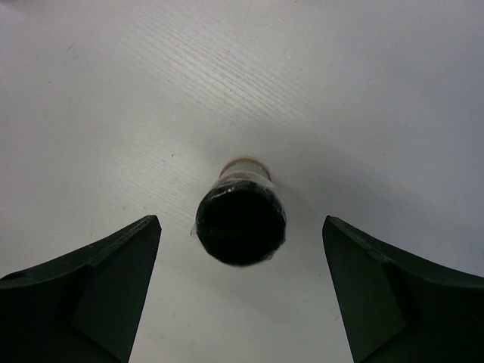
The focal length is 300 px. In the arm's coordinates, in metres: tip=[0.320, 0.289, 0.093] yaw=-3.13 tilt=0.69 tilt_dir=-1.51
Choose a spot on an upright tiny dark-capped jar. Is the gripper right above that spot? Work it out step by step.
Upright tiny dark-capped jar: pixel (240, 227)
Spot straight below the gripper: (239, 222)
Offset right in the image ≈ 0.002 m
Offset up in the image ≈ 0.004 m
Image right, in the arm's axes = (cos(yaw), sin(yaw)) = (cos(-3.13), sin(-3.13)) = (-1.000, -0.012)
Image up, in the arm's axes = (-sin(yaw), cos(yaw)) = (0.012, -1.000)
Move = offset right × image right + offset up × image up = 0.002 × (-1.000, -0.012) + 0.004 × (0.012, -1.000) = (-0.002, -0.004) m
Target = tip + move = (0.320, 0.289) + (-0.002, -0.004) = (0.318, 0.285) m
Length of the move = √((-0.002)² + (-0.004)²) = 0.004 m
Lined up (within 0.02 m)? 0.004 < 0.02, so yes
